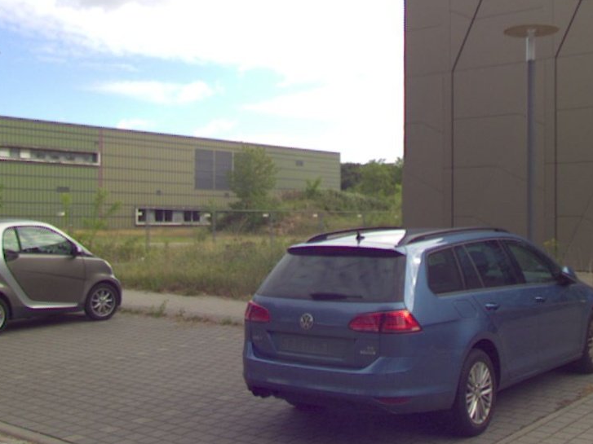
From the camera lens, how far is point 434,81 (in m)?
21.1

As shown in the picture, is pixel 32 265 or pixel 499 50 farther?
pixel 499 50

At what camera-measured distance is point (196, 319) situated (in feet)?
40.2

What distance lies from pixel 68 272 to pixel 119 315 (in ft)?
5.35

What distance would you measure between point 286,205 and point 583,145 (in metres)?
57.8

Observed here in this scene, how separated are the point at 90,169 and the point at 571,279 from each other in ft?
242

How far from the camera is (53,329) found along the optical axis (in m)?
11.9

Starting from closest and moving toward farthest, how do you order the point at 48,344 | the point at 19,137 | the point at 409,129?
the point at 48,344
the point at 409,129
the point at 19,137

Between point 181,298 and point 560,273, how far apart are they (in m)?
9.36

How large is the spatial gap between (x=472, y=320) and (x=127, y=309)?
9028 mm

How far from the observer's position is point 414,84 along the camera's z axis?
70.5 ft

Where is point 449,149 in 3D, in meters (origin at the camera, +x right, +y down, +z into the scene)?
(3.89, -1.81, 20.76)

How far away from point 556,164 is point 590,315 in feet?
38.8

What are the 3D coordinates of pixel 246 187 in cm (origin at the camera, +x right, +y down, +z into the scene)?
(-430, -287, 6981)

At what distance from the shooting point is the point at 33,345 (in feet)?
35.2

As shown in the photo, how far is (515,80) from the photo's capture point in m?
19.6

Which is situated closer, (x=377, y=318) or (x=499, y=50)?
(x=377, y=318)

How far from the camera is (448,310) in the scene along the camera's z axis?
5.83 meters

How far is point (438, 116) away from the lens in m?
20.9

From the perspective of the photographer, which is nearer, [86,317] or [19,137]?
[86,317]

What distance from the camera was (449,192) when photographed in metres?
20.7

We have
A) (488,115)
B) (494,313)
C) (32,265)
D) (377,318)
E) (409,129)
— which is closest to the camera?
(377,318)

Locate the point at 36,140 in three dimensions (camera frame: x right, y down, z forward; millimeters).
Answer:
(-23466, -7180, 73331)
